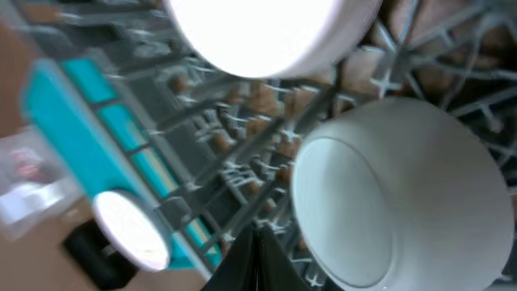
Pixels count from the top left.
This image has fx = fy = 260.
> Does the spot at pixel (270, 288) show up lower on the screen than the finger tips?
Yes.
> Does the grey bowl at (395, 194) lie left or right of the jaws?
It's right for the grey bowl at (395, 194).
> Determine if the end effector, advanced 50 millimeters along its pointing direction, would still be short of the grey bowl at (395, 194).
No.
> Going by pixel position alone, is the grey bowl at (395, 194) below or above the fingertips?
In the photo, the grey bowl at (395, 194) is above the fingertips.
